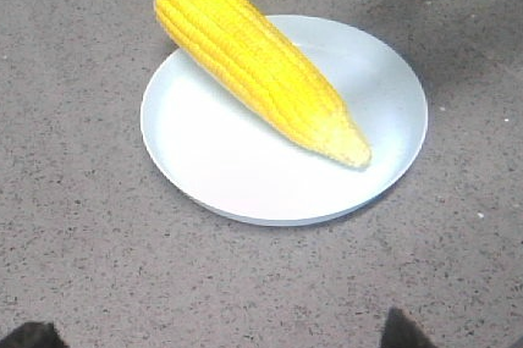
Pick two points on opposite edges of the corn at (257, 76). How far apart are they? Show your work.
Actual size ~ 4.6 cm
Edges: (239, 98), (289, 41)
Size in pixels = sqrt((289 - 239)**2 + (98 - 41)**2) = 76 px
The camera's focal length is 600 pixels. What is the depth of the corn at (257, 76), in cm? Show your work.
Depth = focal length * actual size / size in pixels = 600 * 4.6 / 76 = 36.3 cm
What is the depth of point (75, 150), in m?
0.40
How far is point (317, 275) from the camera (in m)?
0.34
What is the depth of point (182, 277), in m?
0.34
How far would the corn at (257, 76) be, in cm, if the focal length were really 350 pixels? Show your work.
Depth = focal length * actual size / size in pixels = 350 * 4.6 / 76 = 21.2 cm
